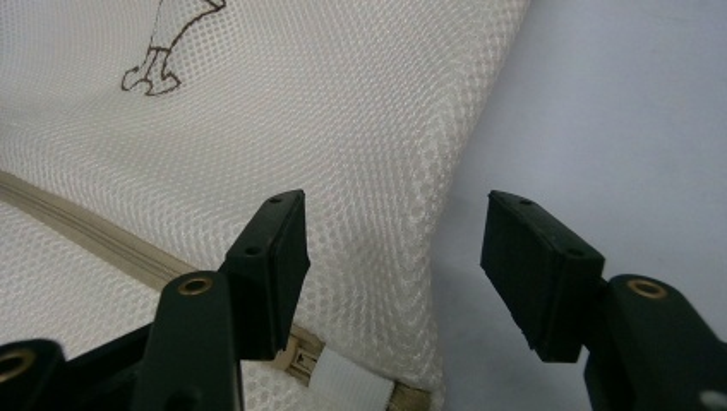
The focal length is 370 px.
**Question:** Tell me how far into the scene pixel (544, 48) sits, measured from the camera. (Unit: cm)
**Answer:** Roughly 16.7 centimetres.

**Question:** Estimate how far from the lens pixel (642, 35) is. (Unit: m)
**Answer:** Roughly 0.161 metres.

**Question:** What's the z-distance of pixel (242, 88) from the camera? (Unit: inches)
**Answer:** Roughly 7.7 inches.

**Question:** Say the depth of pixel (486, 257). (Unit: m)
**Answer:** Roughly 0.095 metres.

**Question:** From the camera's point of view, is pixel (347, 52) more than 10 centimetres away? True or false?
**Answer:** True.

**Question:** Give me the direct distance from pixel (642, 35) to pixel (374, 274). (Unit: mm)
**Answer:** Roughly 161 millimetres.

